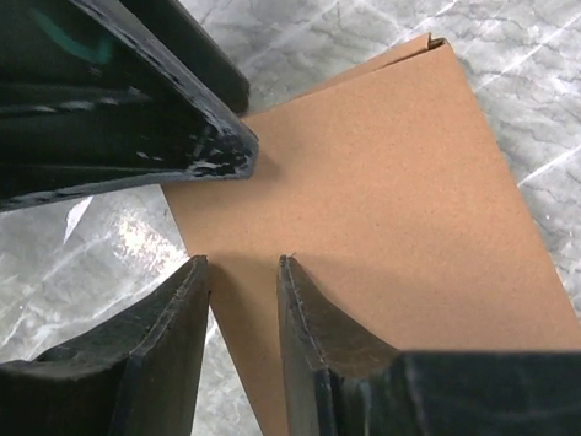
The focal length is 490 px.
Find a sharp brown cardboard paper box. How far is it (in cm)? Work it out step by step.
Position in the image: (381, 183)
Opposite edges: (221, 328), (516, 187)
Size in pixels = √((516 - 221)² + (328 - 187)²) = 327 px
Real size ≈ 10.6 cm
Depth = focal length × real size / size in pixels = 490 × 10.6 / 327 = 15.9 cm
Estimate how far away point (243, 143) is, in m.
0.131
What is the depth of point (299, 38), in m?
0.202
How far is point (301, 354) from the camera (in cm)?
7.9
